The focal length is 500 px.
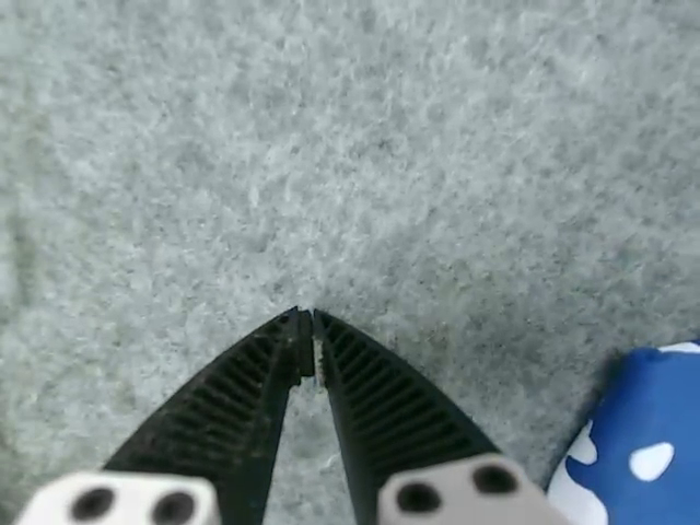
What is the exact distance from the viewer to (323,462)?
14.1 centimetres

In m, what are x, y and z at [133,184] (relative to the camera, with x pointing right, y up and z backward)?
(-0.048, 0.016, -0.115)

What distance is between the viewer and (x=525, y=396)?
137 millimetres

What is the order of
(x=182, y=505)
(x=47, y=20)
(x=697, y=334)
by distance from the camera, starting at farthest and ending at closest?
(x=697, y=334)
(x=47, y=20)
(x=182, y=505)

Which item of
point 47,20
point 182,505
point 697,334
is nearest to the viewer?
point 182,505

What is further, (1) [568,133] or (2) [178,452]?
(1) [568,133]

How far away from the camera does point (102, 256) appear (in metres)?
0.120

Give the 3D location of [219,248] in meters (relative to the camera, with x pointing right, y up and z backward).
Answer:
(-0.030, 0.002, -0.120)

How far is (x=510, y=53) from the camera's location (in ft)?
0.352

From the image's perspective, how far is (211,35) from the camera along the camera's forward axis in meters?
0.105

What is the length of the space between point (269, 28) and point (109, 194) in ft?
0.171

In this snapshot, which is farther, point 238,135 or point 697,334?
point 697,334

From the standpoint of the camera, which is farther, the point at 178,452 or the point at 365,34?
the point at 365,34

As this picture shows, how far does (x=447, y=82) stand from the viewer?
10.9 centimetres

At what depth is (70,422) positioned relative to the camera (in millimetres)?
134

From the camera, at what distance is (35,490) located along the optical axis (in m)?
0.141

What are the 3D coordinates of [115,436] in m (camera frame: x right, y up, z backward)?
(-0.062, -0.049, -0.136)

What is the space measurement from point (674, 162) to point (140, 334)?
0.136m

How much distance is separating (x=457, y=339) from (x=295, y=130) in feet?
0.220

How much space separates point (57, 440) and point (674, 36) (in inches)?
7.13

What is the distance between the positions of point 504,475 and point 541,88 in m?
0.080

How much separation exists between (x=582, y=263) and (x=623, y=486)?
5.3cm

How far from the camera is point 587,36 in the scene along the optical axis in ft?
0.350
